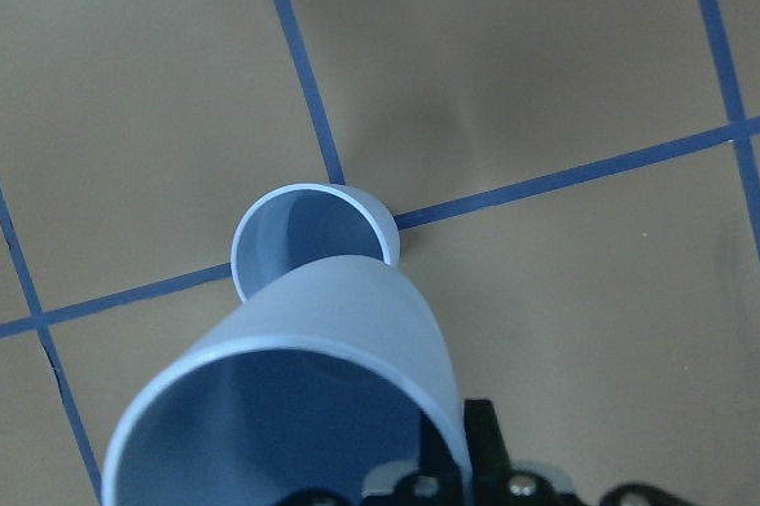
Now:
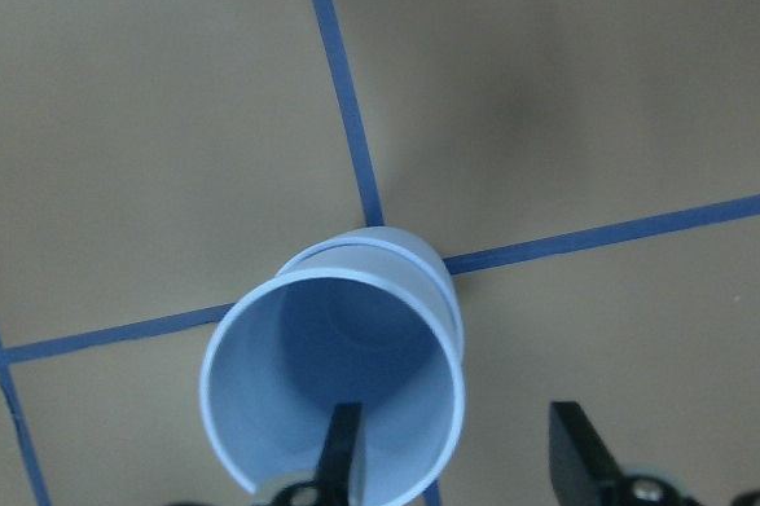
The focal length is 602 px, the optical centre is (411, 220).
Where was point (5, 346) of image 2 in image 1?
[44, 310]
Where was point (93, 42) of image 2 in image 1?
[103, 53]
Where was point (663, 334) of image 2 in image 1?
[584, 269]
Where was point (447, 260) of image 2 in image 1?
[399, 217]
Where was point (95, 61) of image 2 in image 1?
[105, 69]
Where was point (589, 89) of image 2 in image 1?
[507, 65]
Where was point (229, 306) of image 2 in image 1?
[228, 265]
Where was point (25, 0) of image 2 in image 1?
[47, 23]
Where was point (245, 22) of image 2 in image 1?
[223, 29]
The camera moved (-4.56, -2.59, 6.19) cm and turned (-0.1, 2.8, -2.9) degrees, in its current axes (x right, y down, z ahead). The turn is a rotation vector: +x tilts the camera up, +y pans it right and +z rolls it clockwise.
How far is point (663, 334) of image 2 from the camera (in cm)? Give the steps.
In image 1: (584, 269)
Lens distortion: small
With the camera's turn undone = (584, 269) rotated by (0.1, -2.8, 2.9) degrees = (550, 275)
Disparity in x = 550 - 663 = -113 px
Pixels from centre = 550 - 411 = 139 px
Depth = (focal length * move right - pixels from centre * move ahead) / disparity = (602 * (-4.56) - 139 * 6.19) / (-113) = (-2745.12 - 860.41) / (-113) = -3605.53 / (-113) = 31.9 cm
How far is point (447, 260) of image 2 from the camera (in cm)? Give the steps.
In image 1: (399, 217)
Lens distortion: small
With the camera's turn undone = (399, 217) rotated by (0.1, -2.8, 2.9) degrees = (370, 215)
Disparity in x = 370 - 447 = -77 px
Pixels from centre = 370 - 411 = -41 px
Depth = (focal length * move right - pixels from centre * move ahead) / disparity = (602 * (-4.56) - (-41) * 6.19) / (-77) = (-2745.12 - (-253.79)) / (-77) = -2491.33 / (-77) = 32.4 cm
